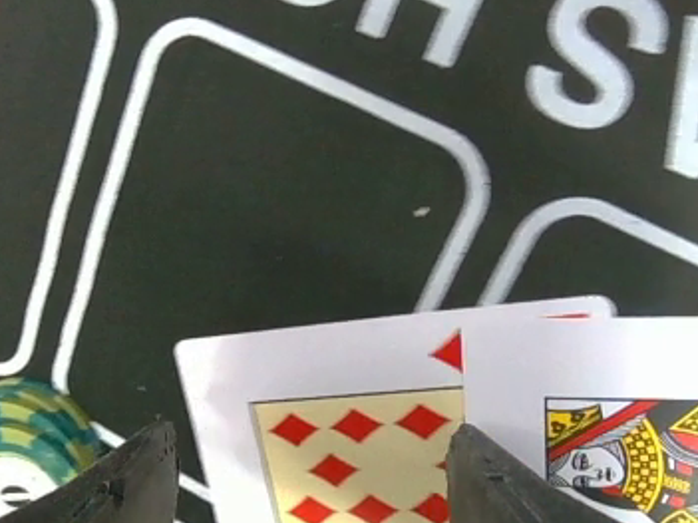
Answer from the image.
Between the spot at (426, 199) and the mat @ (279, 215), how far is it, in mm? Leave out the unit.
29

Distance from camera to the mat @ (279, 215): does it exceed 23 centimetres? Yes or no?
no

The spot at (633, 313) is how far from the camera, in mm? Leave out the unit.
137

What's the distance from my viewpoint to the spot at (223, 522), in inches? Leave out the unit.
6.7

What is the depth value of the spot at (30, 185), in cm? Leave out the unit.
16.7

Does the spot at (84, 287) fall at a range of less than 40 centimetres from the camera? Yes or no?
yes

